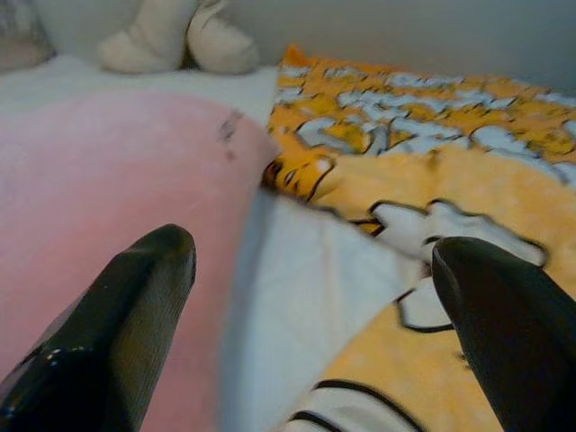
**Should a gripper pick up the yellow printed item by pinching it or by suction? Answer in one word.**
Pinching

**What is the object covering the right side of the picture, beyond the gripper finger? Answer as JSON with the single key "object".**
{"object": "yellow printed fabric"}

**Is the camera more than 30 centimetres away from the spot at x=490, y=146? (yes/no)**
yes

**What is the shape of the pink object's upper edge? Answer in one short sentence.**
It is smoothly curved and rounded.

